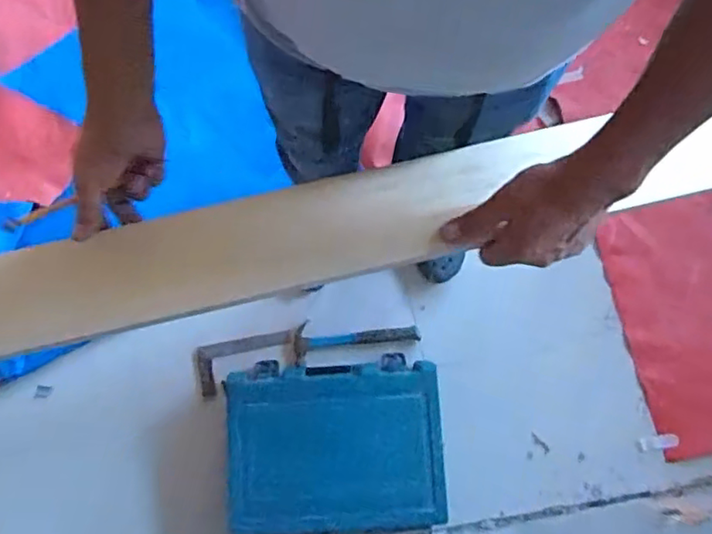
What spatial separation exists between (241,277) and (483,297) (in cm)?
84.5

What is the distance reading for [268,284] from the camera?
1.800ft

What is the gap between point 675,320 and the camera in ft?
4.511

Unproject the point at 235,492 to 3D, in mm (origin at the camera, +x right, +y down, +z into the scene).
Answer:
(-223, 410, 1126)

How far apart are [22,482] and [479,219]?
1.170 metres

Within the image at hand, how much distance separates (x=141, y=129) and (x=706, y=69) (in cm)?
45.5

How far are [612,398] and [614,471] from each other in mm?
143

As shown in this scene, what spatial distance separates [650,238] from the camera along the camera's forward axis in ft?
4.631

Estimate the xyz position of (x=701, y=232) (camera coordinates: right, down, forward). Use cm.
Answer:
(80.0, -8.5, 142.1)

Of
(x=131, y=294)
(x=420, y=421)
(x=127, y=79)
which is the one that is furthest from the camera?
(x=420, y=421)

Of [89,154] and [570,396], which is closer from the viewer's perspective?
[89,154]

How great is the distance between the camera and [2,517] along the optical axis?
1.219m

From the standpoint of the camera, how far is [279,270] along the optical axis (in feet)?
1.809

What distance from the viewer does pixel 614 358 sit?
1307 mm

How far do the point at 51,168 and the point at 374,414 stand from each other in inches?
36.35

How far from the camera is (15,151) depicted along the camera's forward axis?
4.296 feet

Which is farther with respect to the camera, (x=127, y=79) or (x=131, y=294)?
(x=131, y=294)

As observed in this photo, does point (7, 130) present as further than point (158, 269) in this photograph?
Yes

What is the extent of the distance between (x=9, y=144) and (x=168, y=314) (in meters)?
1.018

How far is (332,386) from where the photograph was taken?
123.5 cm

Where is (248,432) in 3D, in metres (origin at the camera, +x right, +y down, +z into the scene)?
(-0.209, 0.314, 1.173)

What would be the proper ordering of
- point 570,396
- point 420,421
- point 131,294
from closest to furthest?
point 131,294
point 420,421
point 570,396

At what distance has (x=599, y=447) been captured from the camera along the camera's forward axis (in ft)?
4.220
